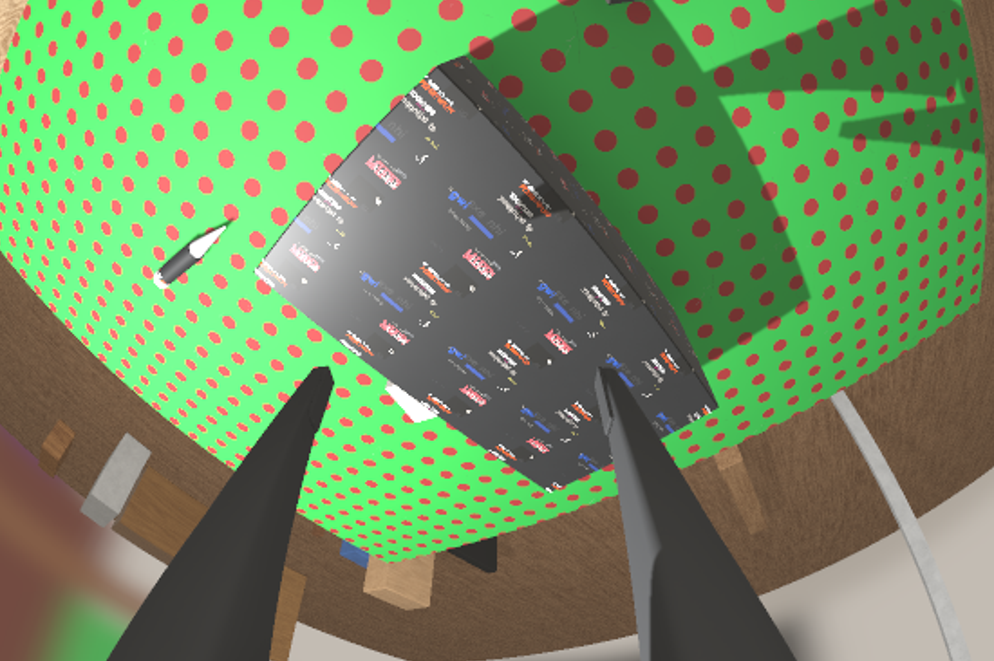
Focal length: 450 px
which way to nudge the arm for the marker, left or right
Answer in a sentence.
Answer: I'd say left.
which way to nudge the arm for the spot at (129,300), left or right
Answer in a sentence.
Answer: I'd say left.
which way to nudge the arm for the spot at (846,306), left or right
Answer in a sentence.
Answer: I'd say right.
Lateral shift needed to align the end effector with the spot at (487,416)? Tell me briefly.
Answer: Approximately 0.004 meters right.
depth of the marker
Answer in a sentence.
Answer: Its depth is about 0.260 meters.
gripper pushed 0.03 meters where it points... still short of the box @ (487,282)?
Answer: Yes.
